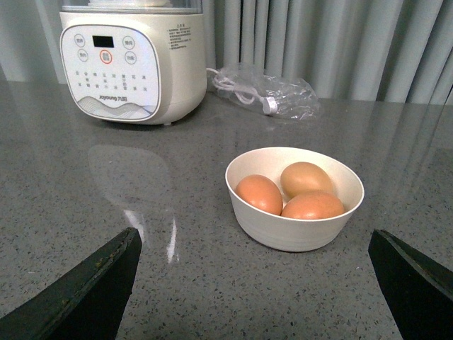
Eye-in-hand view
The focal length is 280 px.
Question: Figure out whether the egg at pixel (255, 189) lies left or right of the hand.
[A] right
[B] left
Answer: [A]

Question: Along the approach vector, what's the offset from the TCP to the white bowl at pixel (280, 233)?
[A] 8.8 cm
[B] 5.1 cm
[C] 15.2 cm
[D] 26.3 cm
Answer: [A]

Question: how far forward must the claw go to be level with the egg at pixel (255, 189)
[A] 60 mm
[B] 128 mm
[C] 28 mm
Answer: [B]

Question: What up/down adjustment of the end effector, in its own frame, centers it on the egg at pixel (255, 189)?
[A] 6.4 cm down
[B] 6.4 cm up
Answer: [A]

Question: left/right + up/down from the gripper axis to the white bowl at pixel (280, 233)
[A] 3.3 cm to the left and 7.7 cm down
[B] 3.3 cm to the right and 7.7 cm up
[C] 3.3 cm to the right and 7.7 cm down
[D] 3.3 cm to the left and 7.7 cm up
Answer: [C]

